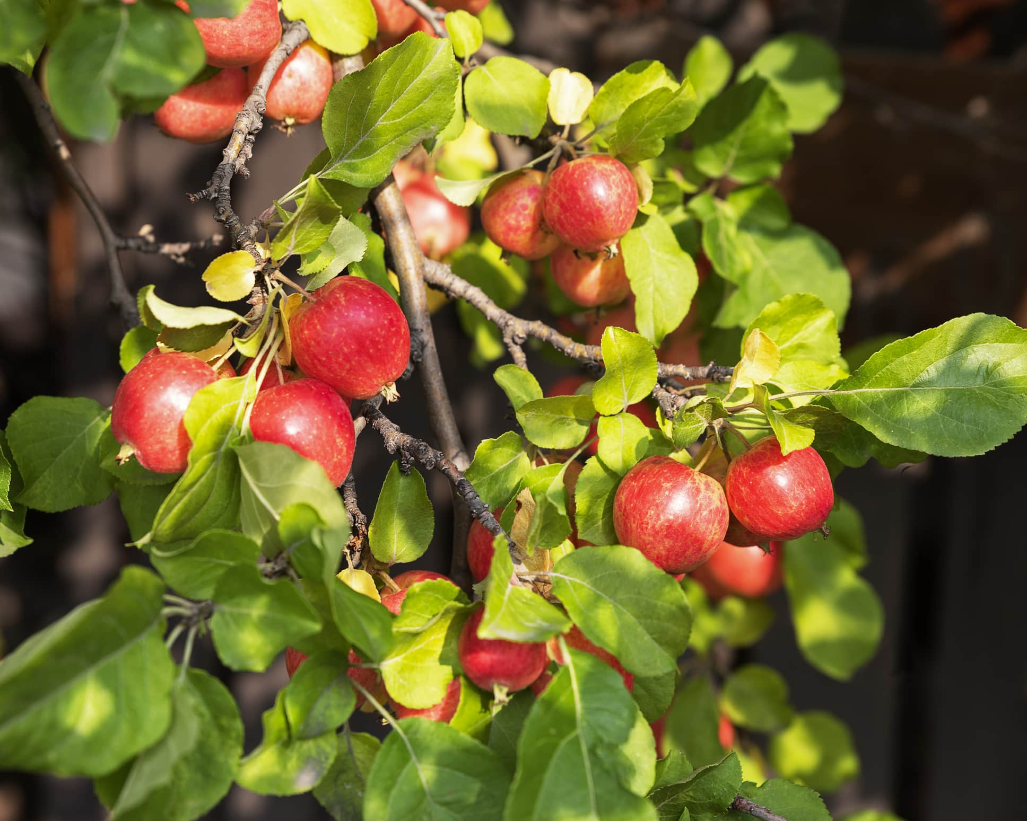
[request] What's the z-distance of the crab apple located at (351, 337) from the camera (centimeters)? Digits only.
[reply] 39.0
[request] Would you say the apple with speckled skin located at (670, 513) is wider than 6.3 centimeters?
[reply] Nope.
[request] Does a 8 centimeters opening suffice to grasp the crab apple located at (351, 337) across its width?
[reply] Yep.
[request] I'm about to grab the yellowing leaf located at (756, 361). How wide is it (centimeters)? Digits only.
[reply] 1.3
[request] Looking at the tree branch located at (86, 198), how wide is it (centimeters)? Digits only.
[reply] 0.6
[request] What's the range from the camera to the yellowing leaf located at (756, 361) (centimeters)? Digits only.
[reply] 41.4
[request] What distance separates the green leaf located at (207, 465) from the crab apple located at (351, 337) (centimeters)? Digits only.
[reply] 6.0
